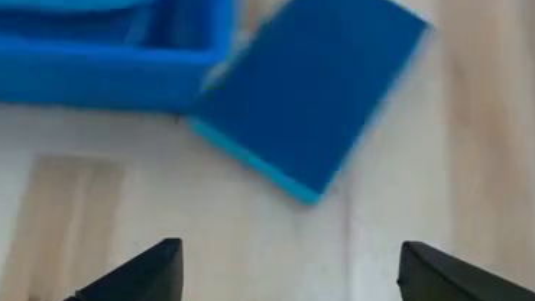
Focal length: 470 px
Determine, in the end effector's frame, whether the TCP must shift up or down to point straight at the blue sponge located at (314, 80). up
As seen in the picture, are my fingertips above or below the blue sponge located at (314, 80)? below
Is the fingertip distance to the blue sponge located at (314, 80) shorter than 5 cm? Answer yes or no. no
